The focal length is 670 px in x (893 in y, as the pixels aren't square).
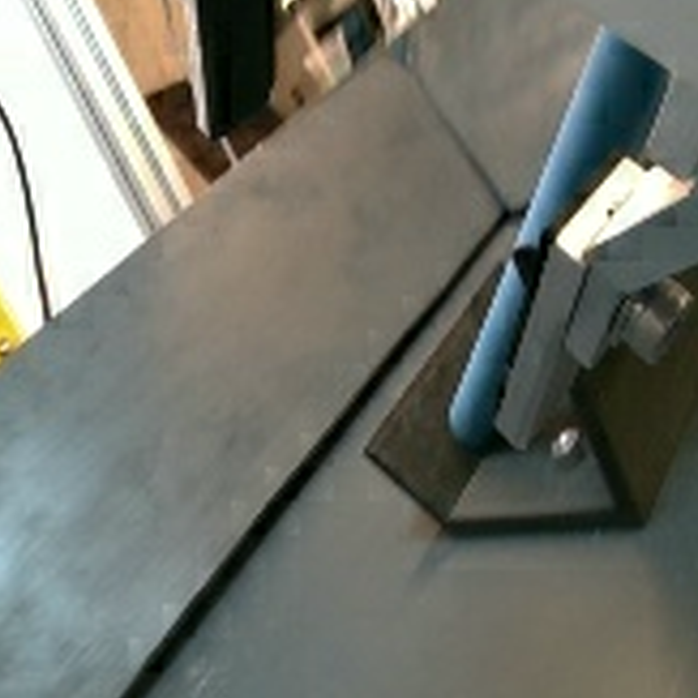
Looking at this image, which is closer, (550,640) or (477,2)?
(550,640)

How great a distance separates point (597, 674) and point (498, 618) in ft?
0.137

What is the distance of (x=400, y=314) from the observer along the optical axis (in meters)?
0.481

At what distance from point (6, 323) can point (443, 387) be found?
0.358m

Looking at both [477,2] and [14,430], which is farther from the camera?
[477,2]

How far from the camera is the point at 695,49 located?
0.218ft

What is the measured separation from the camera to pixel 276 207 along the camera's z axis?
1.772 ft

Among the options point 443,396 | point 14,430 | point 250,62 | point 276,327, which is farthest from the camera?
point 276,327

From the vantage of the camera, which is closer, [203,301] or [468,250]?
[203,301]

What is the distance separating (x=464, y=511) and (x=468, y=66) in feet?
1.425

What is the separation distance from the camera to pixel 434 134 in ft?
2.028

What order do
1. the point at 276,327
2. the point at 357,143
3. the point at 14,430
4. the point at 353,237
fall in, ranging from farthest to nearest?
the point at 357,143
the point at 353,237
the point at 276,327
the point at 14,430

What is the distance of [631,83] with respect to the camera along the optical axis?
7.18 inches

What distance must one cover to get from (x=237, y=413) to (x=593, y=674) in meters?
0.279

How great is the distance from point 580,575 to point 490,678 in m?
0.037

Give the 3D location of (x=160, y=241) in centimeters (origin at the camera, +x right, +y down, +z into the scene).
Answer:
(-14.5, -6.1, 51.1)

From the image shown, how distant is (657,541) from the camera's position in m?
0.197

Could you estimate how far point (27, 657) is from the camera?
32.4 cm

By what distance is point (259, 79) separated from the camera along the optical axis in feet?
0.544

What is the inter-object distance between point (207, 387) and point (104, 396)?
65mm

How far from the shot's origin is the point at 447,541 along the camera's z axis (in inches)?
10.40

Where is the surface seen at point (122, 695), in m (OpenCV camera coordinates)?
(-0.110, 0.126, 0.317)

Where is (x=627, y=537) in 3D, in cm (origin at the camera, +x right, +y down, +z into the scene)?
(8.4, 4.3, 20.6)
